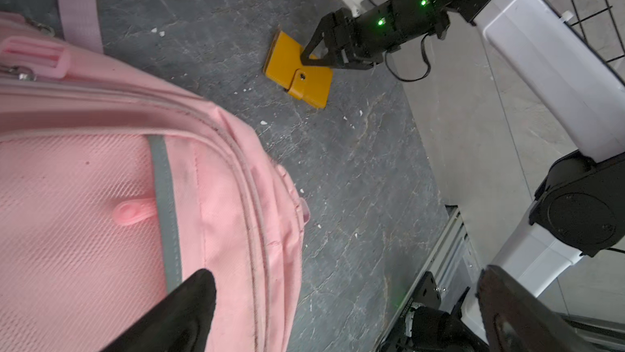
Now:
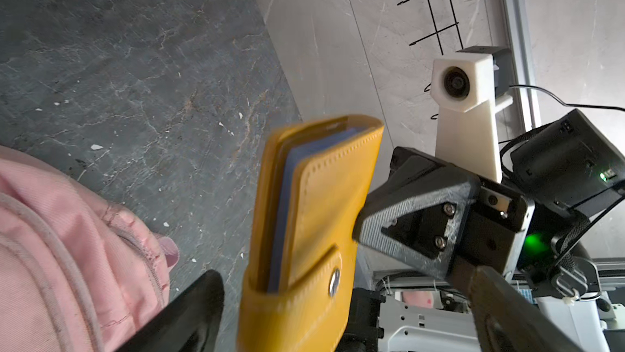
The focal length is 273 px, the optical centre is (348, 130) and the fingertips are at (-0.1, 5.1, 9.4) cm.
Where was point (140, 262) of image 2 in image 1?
[290, 202]
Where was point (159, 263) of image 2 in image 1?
[299, 211]
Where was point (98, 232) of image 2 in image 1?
[269, 172]
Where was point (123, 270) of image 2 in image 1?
[281, 204]
